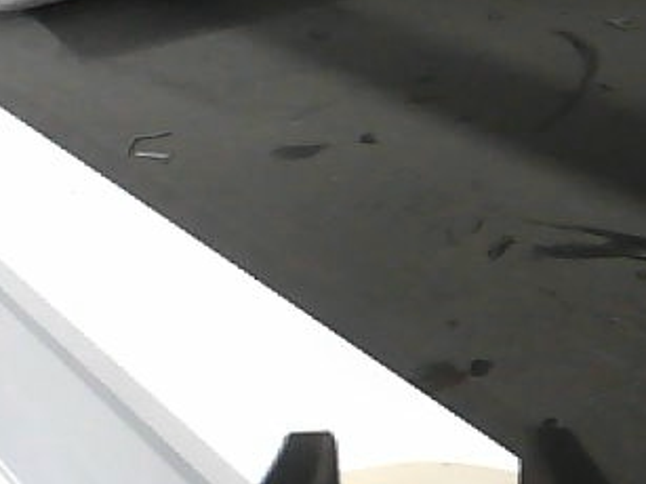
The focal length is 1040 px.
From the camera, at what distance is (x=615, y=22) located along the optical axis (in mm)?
669

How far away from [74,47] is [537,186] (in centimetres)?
34.4

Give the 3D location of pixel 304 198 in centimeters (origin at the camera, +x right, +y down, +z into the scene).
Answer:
(-0.9, -2.0, 48.9)

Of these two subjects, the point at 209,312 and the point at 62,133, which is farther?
the point at 62,133

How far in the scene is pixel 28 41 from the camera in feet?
2.312

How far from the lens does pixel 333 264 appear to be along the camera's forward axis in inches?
17.17

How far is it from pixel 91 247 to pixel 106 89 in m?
0.225

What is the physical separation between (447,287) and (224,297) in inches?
3.62

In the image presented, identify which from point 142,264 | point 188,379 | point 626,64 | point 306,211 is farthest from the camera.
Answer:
point 626,64

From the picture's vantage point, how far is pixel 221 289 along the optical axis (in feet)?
1.267

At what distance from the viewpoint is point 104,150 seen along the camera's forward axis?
21.71 inches

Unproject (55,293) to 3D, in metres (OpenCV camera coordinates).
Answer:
(-0.098, 0.019, 0.395)

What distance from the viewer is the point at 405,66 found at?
62.6 cm

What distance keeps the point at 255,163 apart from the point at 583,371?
22.3 centimetres

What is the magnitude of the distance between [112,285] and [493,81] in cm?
28.8

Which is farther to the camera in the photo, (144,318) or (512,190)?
(512,190)

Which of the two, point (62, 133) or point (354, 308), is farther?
point (62, 133)

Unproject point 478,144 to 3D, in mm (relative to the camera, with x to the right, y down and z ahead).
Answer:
(79, -50, 526)

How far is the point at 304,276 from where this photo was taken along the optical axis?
1.411ft

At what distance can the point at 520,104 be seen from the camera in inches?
22.31

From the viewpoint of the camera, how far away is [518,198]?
474 mm

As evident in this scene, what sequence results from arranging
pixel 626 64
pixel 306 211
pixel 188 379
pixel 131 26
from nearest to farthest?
pixel 188 379 → pixel 306 211 → pixel 626 64 → pixel 131 26

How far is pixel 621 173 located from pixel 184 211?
0.207 metres
